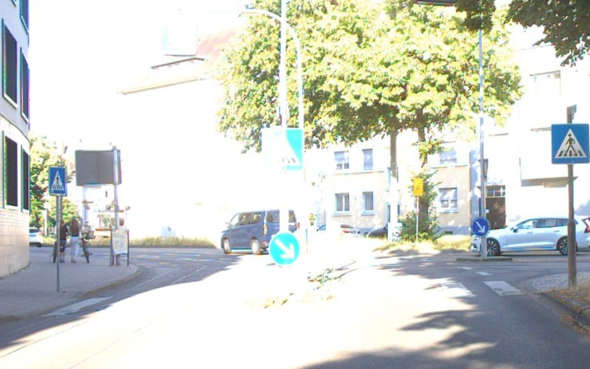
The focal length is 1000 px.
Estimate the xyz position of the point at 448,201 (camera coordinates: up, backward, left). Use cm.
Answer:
(-103, -6623, -1021)

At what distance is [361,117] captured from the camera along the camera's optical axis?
158ft

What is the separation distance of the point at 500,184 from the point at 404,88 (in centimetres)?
2500

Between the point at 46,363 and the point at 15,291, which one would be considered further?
the point at 15,291

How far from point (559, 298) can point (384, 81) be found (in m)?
27.3

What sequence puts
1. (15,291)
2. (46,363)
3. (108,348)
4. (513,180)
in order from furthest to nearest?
(513,180), (15,291), (108,348), (46,363)

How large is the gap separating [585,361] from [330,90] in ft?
121

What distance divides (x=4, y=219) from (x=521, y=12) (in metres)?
16.0

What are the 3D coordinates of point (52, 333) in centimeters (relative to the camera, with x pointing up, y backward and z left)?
(-207, -1514, 350)

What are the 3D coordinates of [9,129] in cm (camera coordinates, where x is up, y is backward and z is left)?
(151, -3046, 820)

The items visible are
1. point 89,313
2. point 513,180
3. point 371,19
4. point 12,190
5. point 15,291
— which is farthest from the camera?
point 513,180

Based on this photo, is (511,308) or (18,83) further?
(18,83)

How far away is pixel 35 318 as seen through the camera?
60.2 feet

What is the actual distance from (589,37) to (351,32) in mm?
30353

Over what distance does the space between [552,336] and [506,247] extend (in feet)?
81.3

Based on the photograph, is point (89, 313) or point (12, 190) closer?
point (89, 313)

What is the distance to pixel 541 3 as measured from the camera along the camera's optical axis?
16.4 metres

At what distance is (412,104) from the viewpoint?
42823 mm

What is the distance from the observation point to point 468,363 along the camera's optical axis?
10.6 meters

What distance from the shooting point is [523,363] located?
10403 mm

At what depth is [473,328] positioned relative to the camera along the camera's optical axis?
13574 mm

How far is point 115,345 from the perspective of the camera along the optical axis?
42.3 feet

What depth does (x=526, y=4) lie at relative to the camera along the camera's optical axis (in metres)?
16.5
